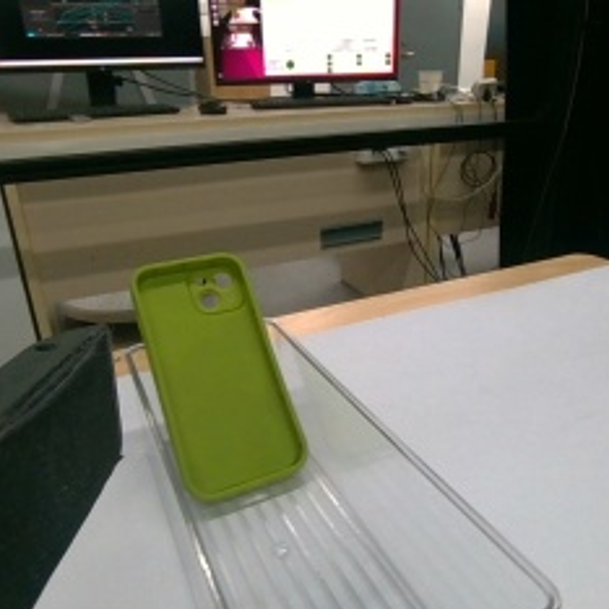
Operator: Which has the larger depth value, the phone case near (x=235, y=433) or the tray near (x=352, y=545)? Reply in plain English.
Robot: In terms of distance to the camera, between the phone case near (x=235, y=433) and the tray near (x=352, y=545) the larger belongs to the phone case.
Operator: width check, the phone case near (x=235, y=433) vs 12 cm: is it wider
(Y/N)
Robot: N
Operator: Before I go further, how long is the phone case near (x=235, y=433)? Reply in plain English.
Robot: At full length, the phone case near (x=235, y=433) measures close to 6.0 in.
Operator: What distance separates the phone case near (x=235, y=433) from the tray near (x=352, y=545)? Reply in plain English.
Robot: The direct distance between the phone case near (x=235, y=433) and the tray near (x=352, y=545) works out to 3.7 in.
